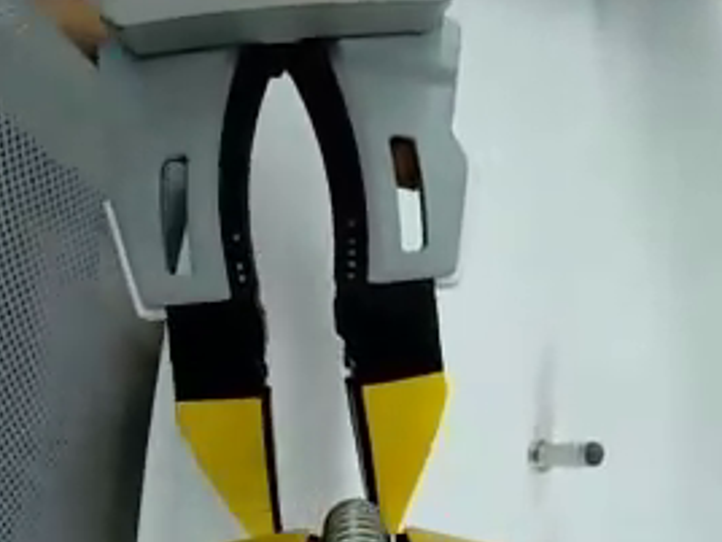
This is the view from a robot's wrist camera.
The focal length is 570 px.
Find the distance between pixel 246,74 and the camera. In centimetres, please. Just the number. 12.4
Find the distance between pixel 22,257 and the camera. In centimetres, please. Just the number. 21.9
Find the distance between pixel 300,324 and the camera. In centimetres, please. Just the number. 28.4
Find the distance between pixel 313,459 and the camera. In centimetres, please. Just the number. 26.3
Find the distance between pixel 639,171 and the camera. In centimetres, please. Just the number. 34.0
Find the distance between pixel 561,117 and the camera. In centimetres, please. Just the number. 34.6
